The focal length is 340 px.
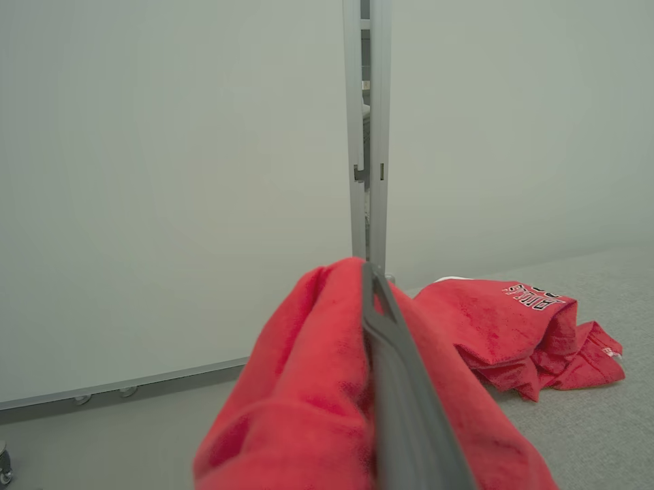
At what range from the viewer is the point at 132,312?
0.698m

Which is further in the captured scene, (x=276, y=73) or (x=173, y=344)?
(x=173, y=344)

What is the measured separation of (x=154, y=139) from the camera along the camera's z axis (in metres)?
0.589

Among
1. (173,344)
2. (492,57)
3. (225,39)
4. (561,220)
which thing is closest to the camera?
(225,39)

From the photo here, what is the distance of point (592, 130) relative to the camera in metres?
0.748

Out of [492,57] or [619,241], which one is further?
[619,241]

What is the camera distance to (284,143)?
0.638 meters

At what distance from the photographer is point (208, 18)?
532 mm

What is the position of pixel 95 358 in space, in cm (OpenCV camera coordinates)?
(-48.8, 23.9, 71.9)

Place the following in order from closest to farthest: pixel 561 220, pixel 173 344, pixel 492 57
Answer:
1. pixel 492 57
2. pixel 173 344
3. pixel 561 220

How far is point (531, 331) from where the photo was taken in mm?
281

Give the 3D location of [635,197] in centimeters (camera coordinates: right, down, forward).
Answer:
(85.3, -13.3, 85.0)

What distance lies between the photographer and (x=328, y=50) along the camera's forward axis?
592mm

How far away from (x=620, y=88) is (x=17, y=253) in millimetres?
1314

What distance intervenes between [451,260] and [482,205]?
150 millimetres

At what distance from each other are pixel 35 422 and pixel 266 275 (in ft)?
2.058

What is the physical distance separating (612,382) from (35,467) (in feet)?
3.182

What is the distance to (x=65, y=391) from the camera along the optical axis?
73.4 centimetres

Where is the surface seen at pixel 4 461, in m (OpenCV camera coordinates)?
(-0.604, 0.405, 0.619)

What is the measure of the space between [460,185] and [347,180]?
0.265m

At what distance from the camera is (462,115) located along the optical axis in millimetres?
679

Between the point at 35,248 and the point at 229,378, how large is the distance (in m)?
0.491

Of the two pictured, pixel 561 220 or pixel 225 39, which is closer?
pixel 225 39
